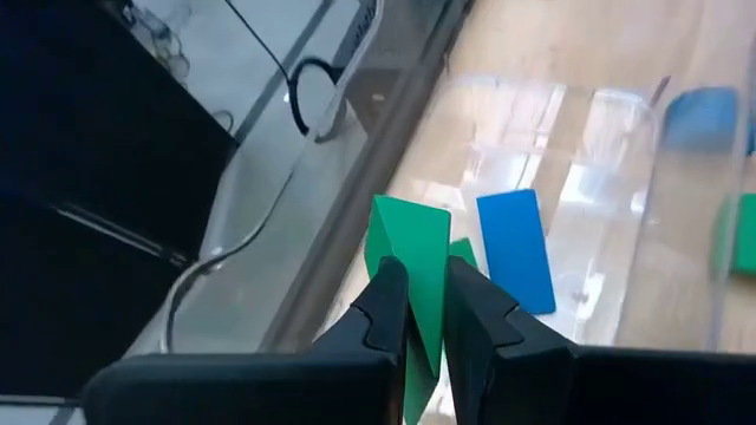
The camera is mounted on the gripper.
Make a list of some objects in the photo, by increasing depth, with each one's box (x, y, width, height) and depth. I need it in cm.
green block: [449, 237, 29, 31], 19.7 cm
blue block: [477, 189, 79, 125], 19.8 cm
clear plastic container: [387, 76, 358, 273], 20.2 cm
blue block: [660, 86, 78, 67], 20.4 cm
black computer case: [0, 0, 235, 399], 106.6 cm

